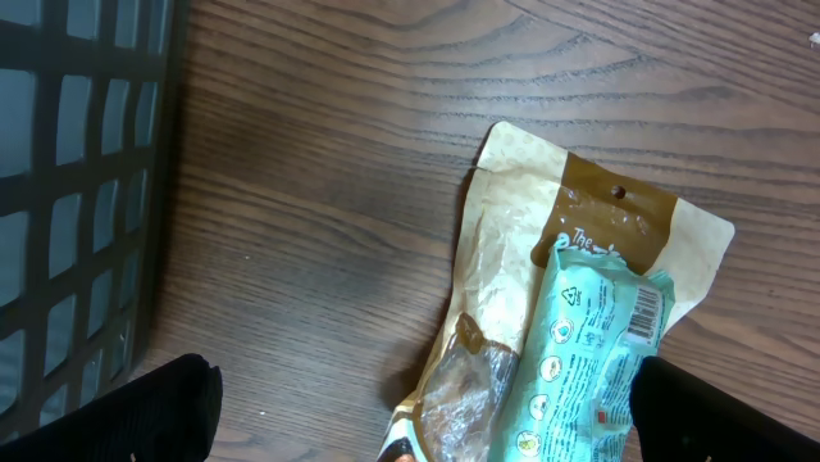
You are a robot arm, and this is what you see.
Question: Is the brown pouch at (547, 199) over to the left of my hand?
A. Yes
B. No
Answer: B

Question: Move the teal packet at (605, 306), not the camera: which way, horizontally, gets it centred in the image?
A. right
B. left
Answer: B

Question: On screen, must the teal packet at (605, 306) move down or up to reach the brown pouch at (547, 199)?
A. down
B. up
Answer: B

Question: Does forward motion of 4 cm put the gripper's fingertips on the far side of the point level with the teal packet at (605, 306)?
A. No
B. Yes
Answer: A

